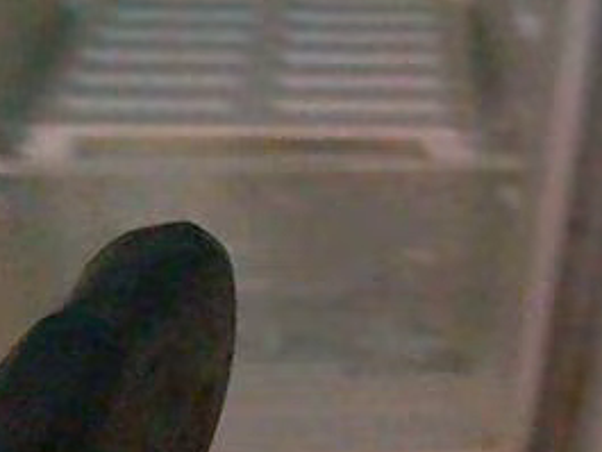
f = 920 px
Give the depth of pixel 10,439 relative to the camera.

6.6 centimetres

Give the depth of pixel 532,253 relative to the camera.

61.1 centimetres

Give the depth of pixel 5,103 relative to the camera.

62.0 centimetres

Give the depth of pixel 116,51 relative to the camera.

74.4 centimetres

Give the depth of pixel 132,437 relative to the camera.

7.5 centimetres

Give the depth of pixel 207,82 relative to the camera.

69.8 centimetres

